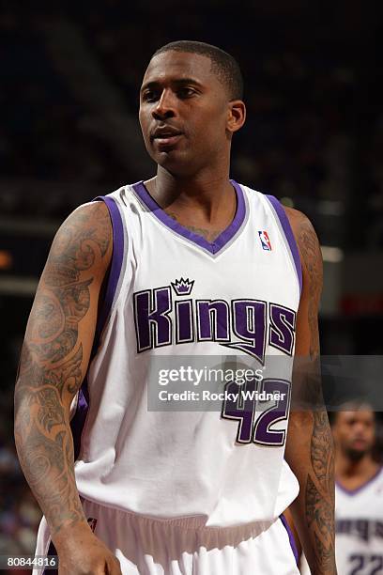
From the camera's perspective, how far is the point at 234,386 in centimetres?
554

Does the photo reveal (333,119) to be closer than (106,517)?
No

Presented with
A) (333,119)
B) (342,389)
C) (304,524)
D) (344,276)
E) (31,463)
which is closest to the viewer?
(31,463)

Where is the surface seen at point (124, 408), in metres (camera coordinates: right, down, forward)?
(-0.17, 0.31, 5.45)

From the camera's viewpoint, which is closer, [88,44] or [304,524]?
[304,524]

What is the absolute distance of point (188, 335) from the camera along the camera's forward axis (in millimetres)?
5422

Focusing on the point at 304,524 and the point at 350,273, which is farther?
the point at 350,273

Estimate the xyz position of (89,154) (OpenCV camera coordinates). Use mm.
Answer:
(-1263, -1647, 26547)

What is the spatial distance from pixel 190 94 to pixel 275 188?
2059 cm

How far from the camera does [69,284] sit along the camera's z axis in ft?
17.2

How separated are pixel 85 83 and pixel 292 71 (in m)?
2.87

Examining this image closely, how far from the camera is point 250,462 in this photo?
5.54m

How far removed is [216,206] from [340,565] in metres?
6.79

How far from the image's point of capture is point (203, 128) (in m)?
5.64

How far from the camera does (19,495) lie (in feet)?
61.2

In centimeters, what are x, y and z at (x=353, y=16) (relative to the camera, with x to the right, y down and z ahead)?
(227, -380, 3002)

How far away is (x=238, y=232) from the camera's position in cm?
586

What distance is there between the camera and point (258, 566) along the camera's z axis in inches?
219

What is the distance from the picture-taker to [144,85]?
574cm

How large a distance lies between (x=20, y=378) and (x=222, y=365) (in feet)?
1.90

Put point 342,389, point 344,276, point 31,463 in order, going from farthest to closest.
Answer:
point 344,276 → point 342,389 → point 31,463

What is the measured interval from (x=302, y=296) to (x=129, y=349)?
770 mm

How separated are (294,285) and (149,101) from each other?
64cm
